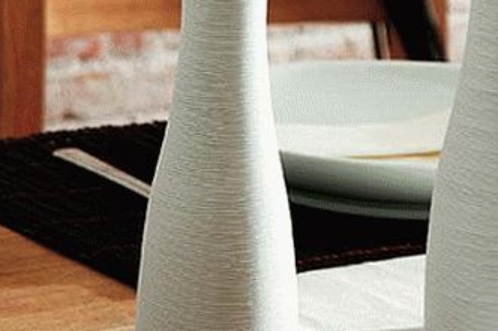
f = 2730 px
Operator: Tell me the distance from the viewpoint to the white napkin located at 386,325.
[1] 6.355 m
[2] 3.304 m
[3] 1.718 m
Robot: [3]
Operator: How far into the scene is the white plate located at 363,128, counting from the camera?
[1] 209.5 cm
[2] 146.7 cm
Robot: [1]
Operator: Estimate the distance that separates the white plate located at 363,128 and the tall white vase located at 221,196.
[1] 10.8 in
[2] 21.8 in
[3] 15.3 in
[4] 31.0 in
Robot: [2]
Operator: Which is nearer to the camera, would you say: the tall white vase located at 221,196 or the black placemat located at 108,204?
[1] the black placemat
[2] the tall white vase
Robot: [2]
